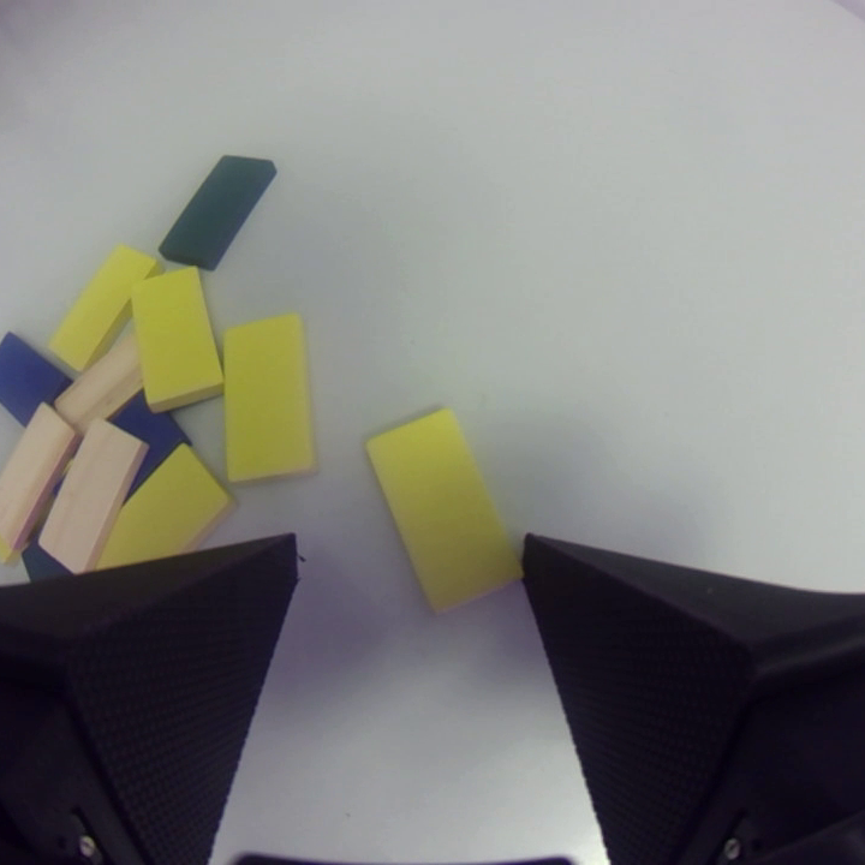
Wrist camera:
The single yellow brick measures 0.021 m across.
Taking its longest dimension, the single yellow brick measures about 0.041 m.
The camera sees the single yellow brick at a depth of 0.118 m.
